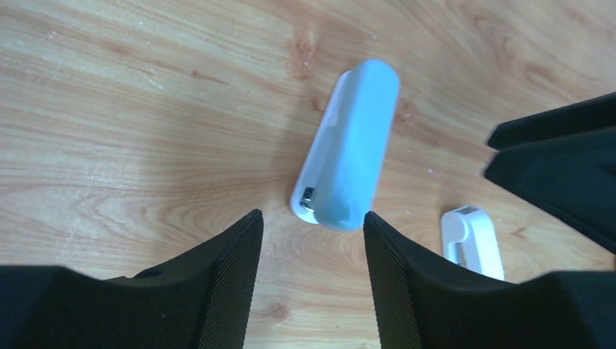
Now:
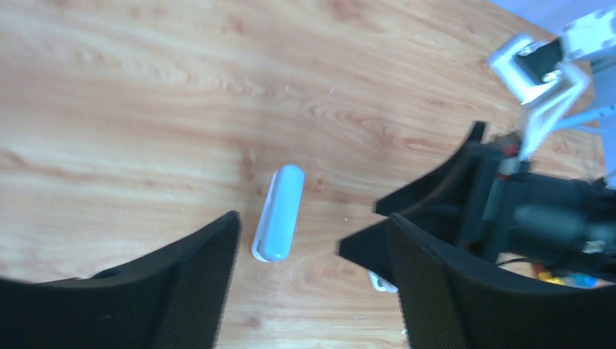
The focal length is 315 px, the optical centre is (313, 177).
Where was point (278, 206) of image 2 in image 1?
[358, 136]
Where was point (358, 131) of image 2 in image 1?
[472, 35]
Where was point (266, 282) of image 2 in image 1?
[306, 253]
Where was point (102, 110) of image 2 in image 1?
out of view
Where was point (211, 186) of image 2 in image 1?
[235, 78]
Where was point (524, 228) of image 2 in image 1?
moved
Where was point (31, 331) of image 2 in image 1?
on the gripper
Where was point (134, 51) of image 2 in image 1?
out of view
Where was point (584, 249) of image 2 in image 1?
moved
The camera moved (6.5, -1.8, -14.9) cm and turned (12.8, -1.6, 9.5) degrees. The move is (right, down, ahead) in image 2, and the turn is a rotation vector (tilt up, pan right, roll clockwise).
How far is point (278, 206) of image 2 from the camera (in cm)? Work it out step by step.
In image 1: (358, 136)
Lens distortion: small
With the camera's turn undone = (358, 136) rotated by (-12.8, 1.6, -9.5) degrees = (365, 199)
Parallax in x = 365 - 278 = 87 px
Pixels from centre = 365 - 313 = 52 px
Depth = (focal length · move right - pixels from centre · move ahead) / parallax = (315 · 6.5 - 52 · (-14.9)) / 87 = (2047.5 - (-774.8)) / 87 = 2822.3 / 87 = 32.4 cm
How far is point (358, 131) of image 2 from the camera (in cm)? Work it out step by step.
In image 1: (472, 35)
Lens distortion: small
With the camera's turn undone = (472, 35) rotated by (-12.8, 1.6, -9.5) degrees = (452, 89)
Parallax in x = 452 - 358 = 94 px
Pixels from centre = 452 - 313 = 139 px
Depth = (focal length · move right - pixels from centre · move ahead) / parallax = (315 · 6.5 - 139 · (-14.9)) / 94 = (2047.5 - (-2071.1)) / 94 = 4118.6 / 94 = 43.8 cm
